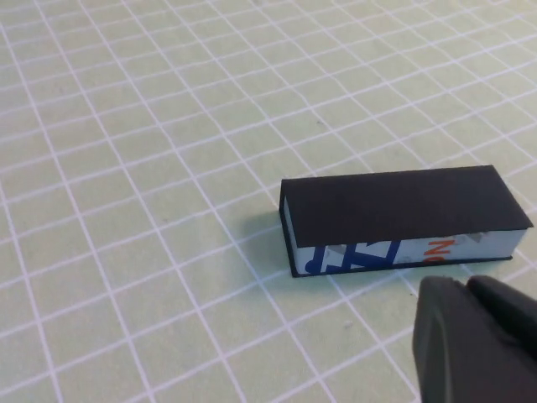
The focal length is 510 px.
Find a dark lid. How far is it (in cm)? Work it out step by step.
Location: (430, 203)
Edges: (291, 213), (512, 197)
Size in pixels = sqrt((512 - 291)**2 + (213 - 197)**2) = 222 px
True size ~ 16.6 cm
Depth = focal length * true size / size in pixels = 510 * 16.6 / 222 = 38.1 cm
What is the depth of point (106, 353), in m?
0.327
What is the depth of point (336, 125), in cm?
49.5
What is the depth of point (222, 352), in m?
0.330
